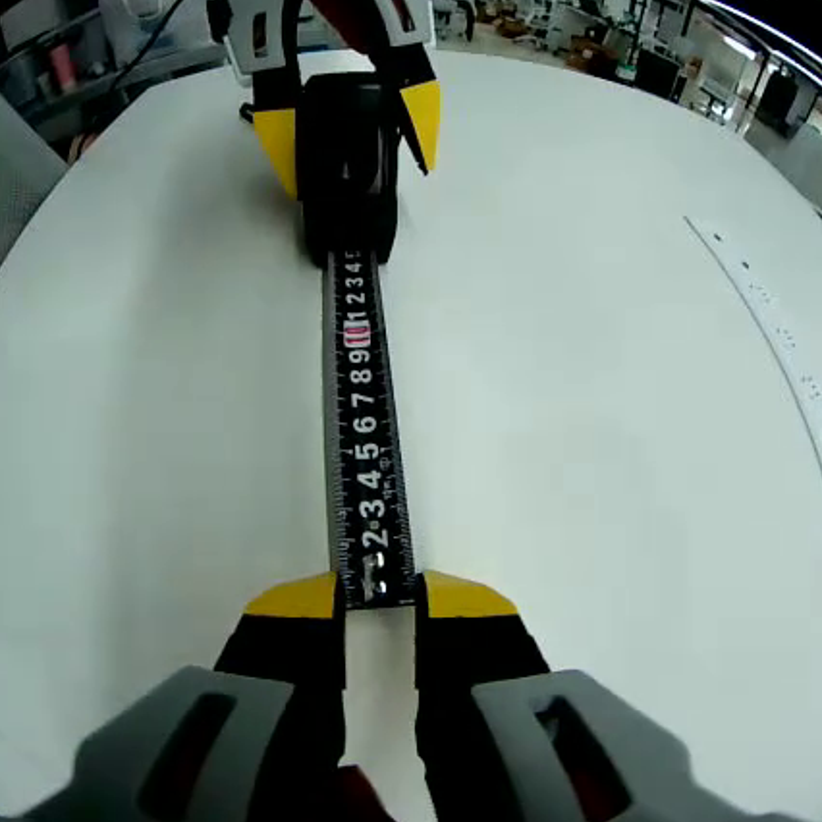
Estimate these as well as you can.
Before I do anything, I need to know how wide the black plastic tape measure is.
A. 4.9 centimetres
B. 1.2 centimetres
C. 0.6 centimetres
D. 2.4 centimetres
D. 2.4 centimetres

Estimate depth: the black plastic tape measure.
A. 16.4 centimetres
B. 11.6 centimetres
B. 11.6 centimetres

